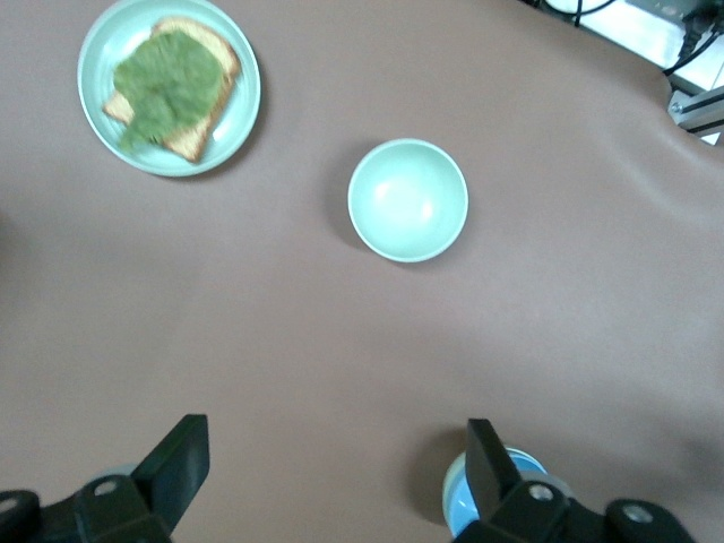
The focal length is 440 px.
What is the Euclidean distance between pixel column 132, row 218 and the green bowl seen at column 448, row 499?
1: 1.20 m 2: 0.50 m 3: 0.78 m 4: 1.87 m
2
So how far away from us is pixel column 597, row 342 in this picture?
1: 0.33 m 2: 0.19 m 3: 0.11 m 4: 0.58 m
4
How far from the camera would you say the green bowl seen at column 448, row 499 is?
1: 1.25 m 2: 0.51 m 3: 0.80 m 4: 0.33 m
2
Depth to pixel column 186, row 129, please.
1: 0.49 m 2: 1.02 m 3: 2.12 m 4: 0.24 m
1
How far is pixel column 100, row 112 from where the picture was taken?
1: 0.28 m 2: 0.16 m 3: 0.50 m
3
